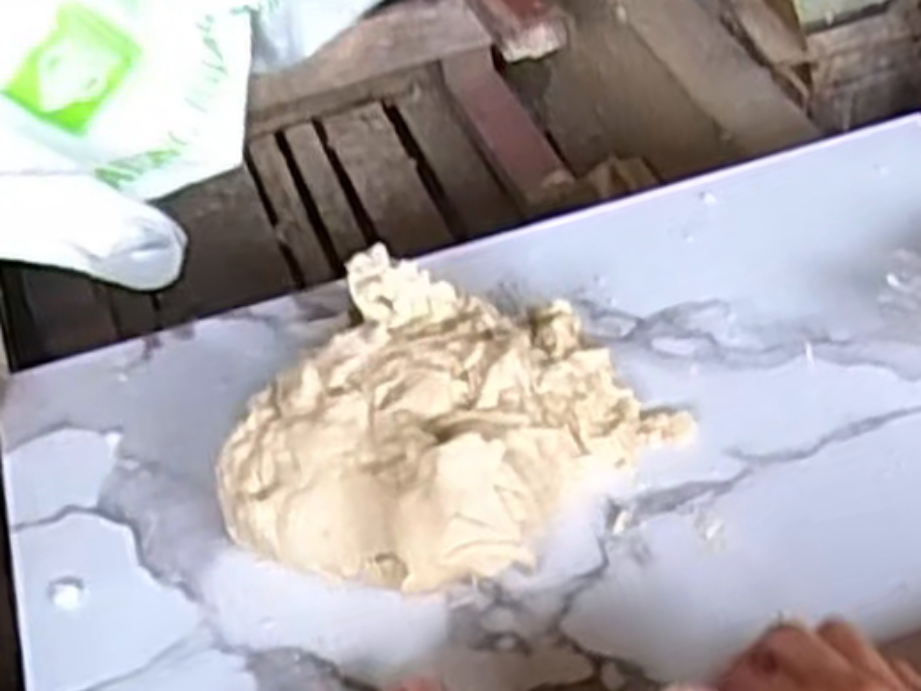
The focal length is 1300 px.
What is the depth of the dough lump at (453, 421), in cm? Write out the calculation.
Endpoints: (559, 300), (354, 584)
Physical size ≈ 14.7 cm
Apparent size = √((559 − 354)² + (584 − 300)²) = 350 px
Distance = focal length × physical size ÷ apparent size = 1300 × 14.7 ÷ 350 = 54.6 cm
